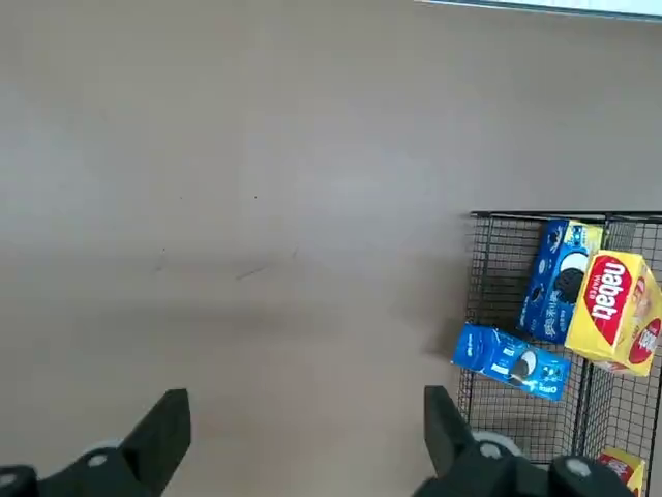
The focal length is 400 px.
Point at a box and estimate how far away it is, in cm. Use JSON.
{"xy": [488, 351], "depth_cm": 50.0}
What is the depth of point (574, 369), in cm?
61.9
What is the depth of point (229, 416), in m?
0.610
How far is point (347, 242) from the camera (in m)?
0.599
